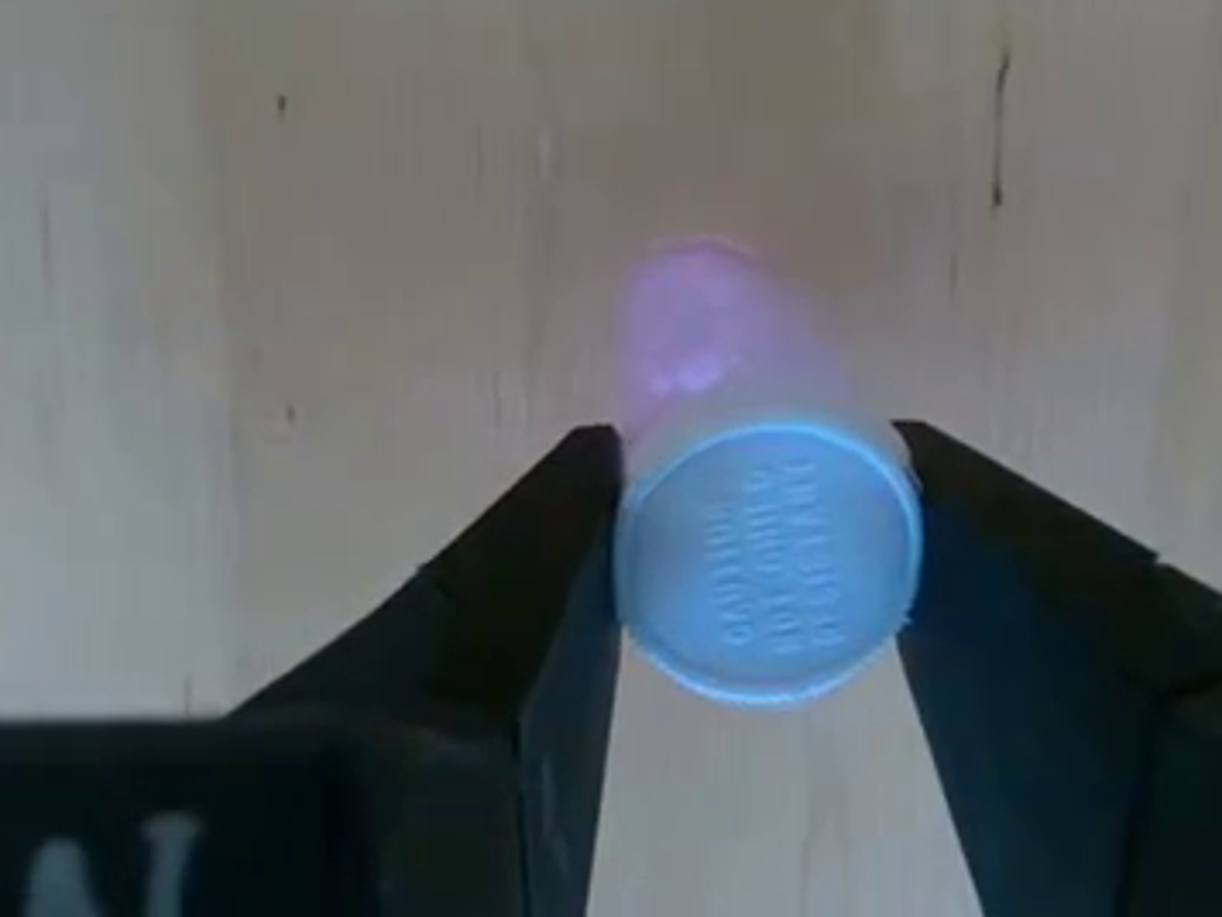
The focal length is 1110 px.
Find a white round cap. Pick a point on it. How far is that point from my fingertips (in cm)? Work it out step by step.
Where the fingertips would meet: at (755, 488), depth ≈ 10.9 cm
White round cap: at (767, 558), depth ≈ 8.9 cm
Forward = object depth − fingertip depth = 8.9 − 10.9 = -2.0 cm
Right of the fingertips ≈ -0.1 cm
Down from the fingertips ≈ 0.2 cm
Total distance = √(forward² + right² + down²) = √((-2.0)² + (-0.1)² + 0.2²) = 2.0 cm
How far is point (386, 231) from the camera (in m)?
0.167
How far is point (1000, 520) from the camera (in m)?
0.083
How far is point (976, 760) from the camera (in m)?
0.083
